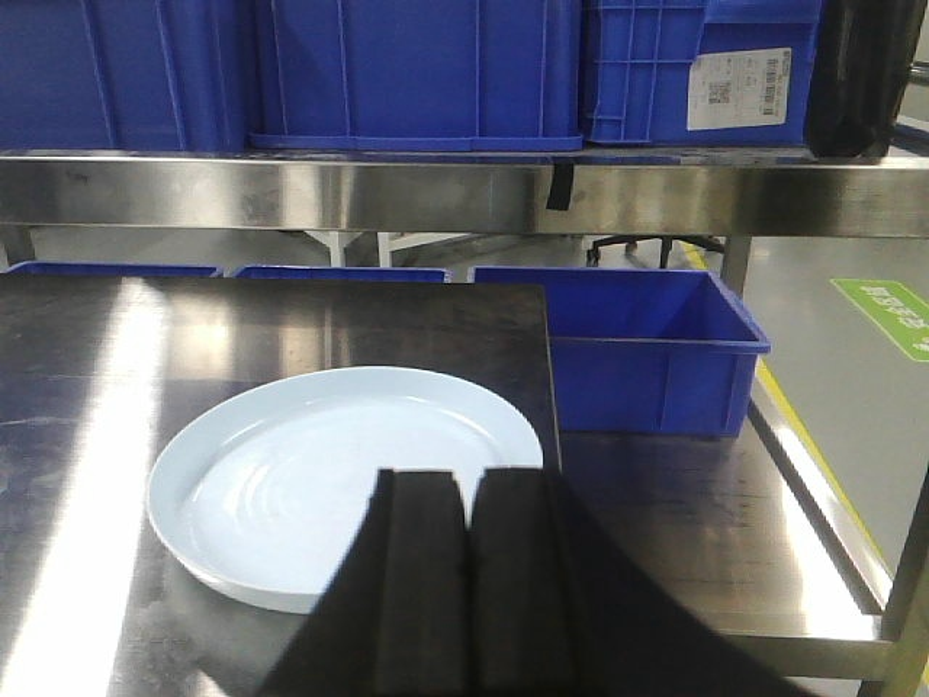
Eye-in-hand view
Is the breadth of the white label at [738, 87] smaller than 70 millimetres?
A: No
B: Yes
A
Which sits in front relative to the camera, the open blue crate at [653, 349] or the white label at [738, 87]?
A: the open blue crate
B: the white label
B
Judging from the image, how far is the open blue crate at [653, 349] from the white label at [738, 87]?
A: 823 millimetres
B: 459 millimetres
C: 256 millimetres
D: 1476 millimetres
B
